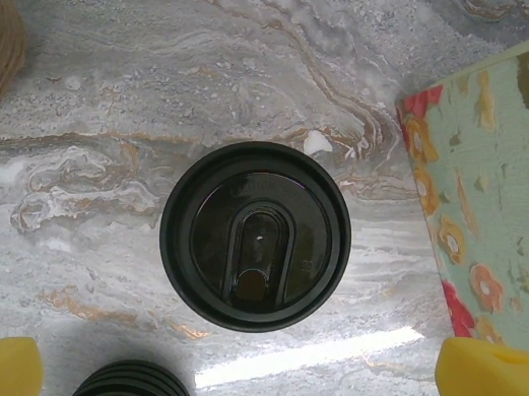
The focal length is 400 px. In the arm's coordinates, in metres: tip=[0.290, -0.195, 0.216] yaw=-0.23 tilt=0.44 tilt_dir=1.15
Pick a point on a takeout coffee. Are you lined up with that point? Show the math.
Takeout coffee: at (255, 237)
Going straight down, the gripper lands at: (221, 288)
Offset right in the image ≈ 0.015 m
Offset up in the image ≈ 0.022 m
Image right, in the arm's axes = (cos(yaw), sin(yaw)) = (cos(-0.23), sin(-0.23)) = (0.974, -0.228)
Image up, in the arm's axes = (-sin(yaw), cos(yaw)) = (0.228, 0.974)
Move = offset right * image right + offset up * image up = 0.015 * (0.974, -0.228) + 0.022 * (0.228, 0.974) = (0.020, 0.018) m
Target = tip + move = (0.290, -0.195) + (0.020, 0.018) = (0.310, -0.177) m
Distance to move = sqrt(0.020^2 + 0.018^2) = 0.027 m
Lined up (within 0.02 m)? 0.027 >= 0.02, so no
